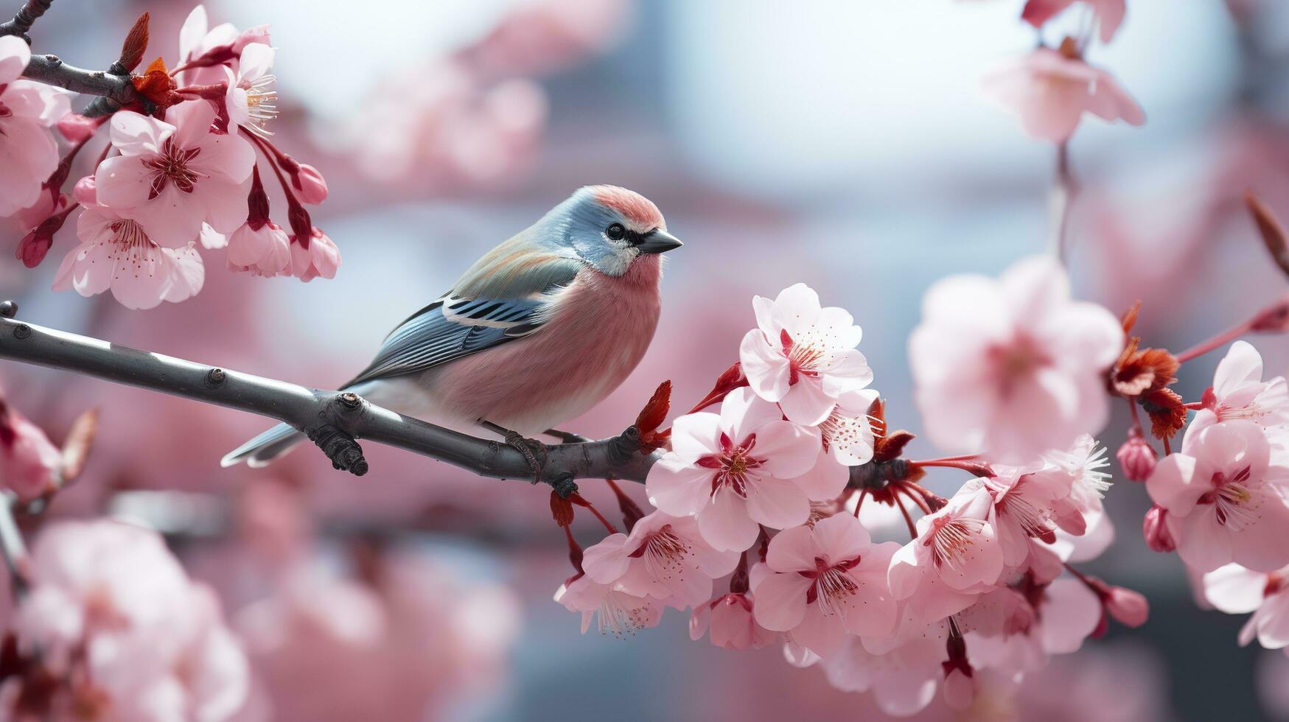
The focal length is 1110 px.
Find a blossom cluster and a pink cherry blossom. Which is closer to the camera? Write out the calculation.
Blossom cluster: at (844, 460), depth ≈ 23.6 cm
Pink cherry blossom: at (1012, 362), depth ≈ 20.3 cm
Depths: 20.3 < 23.6
Closer: pink cherry blossom
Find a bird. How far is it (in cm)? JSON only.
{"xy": [522, 329], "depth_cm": 33.7}
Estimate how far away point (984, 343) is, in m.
0.202
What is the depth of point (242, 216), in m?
0.243
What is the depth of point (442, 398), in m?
0.338
